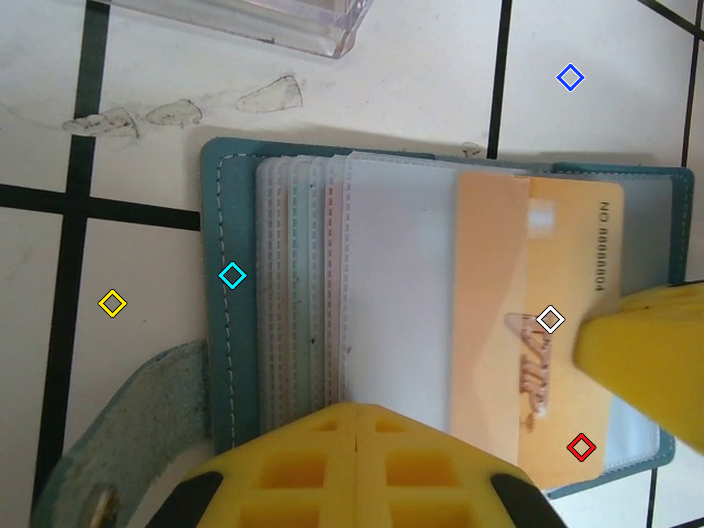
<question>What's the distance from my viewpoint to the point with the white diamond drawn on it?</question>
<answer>116 millimeters</answer>
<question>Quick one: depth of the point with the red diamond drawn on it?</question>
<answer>123 millimeters</answer>
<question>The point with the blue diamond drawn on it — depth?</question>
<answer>138 millimeters</answer>
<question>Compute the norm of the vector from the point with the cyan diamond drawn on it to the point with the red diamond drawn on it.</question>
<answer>108 millimeters</answer>
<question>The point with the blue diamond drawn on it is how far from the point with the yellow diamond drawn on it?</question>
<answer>145 millimeters</answer>
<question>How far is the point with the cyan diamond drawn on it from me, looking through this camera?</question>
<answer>87 millimeters</answer>
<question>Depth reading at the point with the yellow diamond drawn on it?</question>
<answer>83 millimeters</answer>
